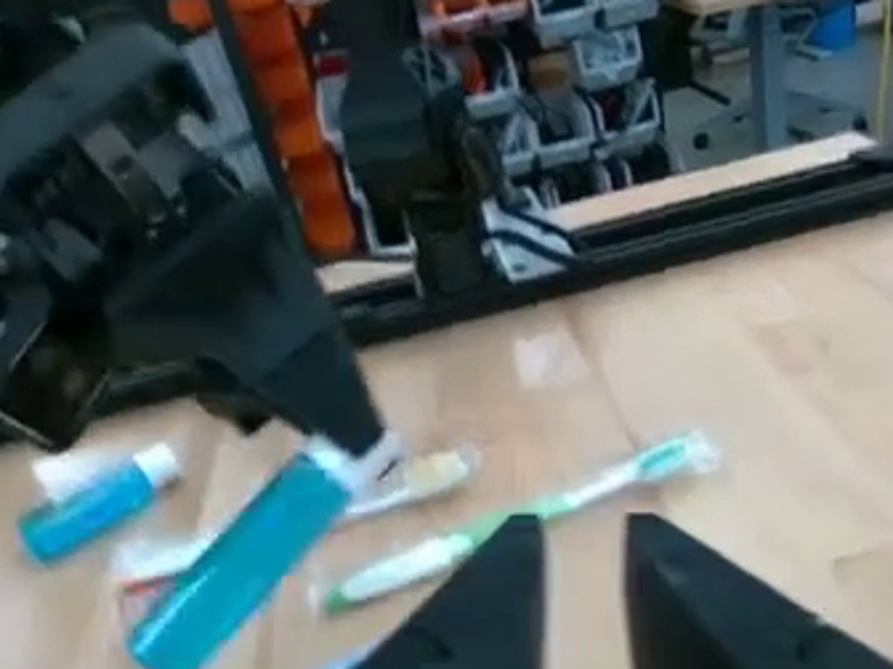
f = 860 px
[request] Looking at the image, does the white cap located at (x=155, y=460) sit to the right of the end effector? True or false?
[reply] false
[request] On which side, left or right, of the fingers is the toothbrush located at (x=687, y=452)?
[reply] right
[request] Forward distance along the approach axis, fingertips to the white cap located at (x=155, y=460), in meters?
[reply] ~0.358 meters
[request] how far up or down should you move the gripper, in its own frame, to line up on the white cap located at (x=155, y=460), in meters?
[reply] 0.153 meters down
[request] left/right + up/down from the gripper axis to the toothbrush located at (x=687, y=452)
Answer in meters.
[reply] 0.080 meters to the right, 0.115 meters down
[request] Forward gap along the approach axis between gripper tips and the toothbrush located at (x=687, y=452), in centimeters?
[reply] ~28.7 centimeters
